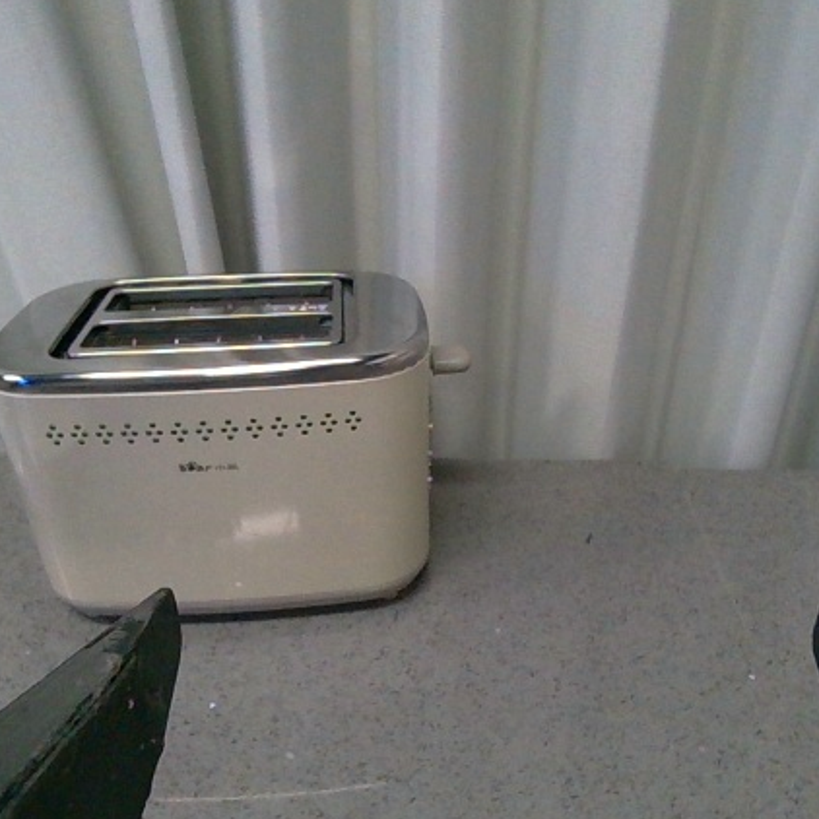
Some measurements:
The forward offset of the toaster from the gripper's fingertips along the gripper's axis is 0.29 meters.
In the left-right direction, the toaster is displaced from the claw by 0.12 meters to the left.
